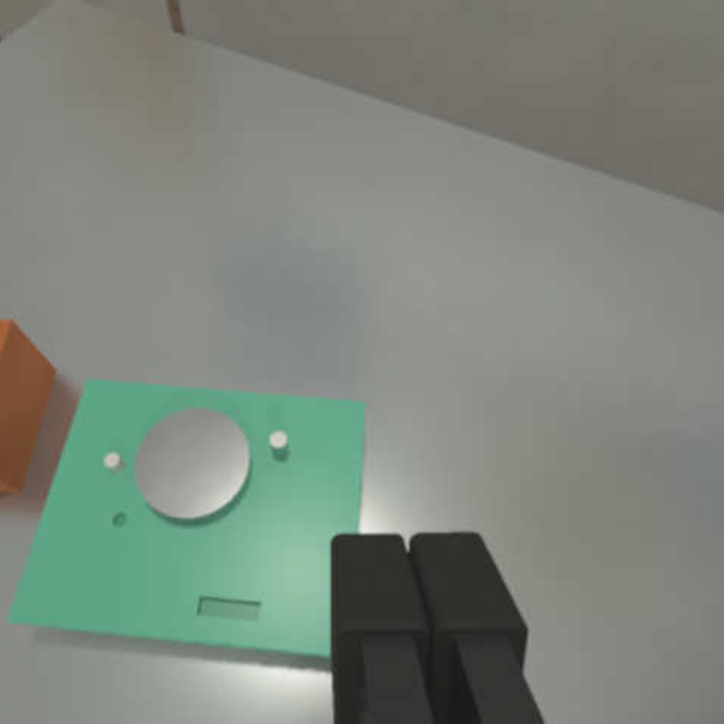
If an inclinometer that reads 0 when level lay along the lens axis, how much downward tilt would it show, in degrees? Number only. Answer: 61
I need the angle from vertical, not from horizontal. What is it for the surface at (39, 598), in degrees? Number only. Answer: 90
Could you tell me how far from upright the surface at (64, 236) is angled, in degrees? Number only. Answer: 90
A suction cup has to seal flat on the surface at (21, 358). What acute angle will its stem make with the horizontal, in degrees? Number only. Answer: 0
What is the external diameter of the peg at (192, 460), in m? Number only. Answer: 0.05
